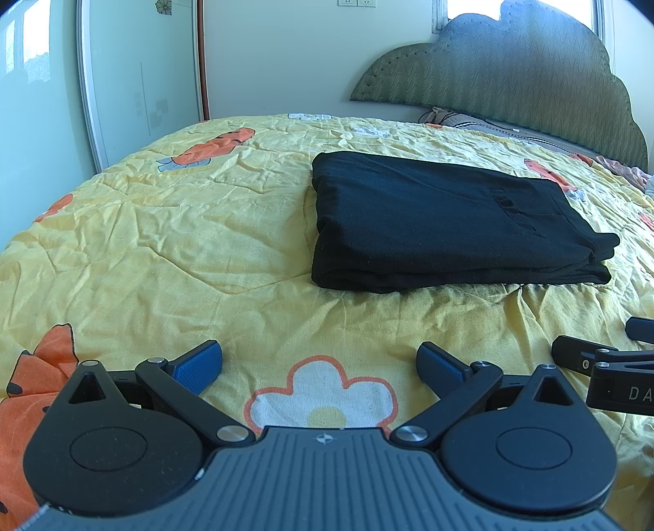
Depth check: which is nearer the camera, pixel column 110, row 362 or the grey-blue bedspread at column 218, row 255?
This image doesn't seem to have a grey-blue bedspread in it.
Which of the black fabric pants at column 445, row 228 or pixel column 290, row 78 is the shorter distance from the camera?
the black fabric pants at column 445, row 228
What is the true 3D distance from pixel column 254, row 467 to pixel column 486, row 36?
about 65.1 inches
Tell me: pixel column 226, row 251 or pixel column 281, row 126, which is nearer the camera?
pixel column 226, row 251
